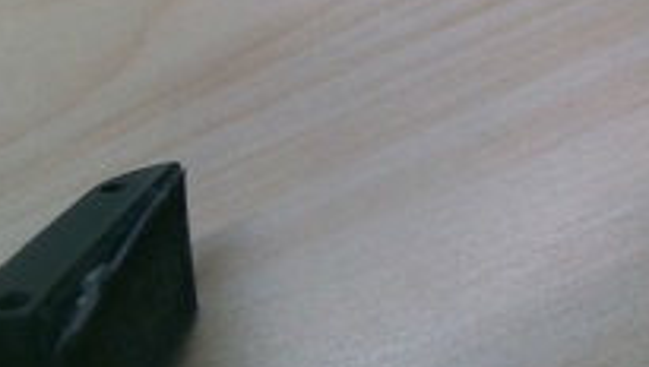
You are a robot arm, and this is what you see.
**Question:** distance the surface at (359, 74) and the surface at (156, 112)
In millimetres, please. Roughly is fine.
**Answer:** about 36 millimeters

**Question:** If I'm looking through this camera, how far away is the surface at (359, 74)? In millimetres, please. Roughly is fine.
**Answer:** about 123 millimeters

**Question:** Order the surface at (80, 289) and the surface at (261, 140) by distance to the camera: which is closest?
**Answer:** the surface at (80, 289)

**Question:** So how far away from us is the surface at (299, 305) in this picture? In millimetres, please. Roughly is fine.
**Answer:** about 105 millimeters

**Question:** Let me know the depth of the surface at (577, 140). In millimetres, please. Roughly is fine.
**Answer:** about 113 millimeters

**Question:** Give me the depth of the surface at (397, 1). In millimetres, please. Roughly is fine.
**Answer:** about 130 millimeters

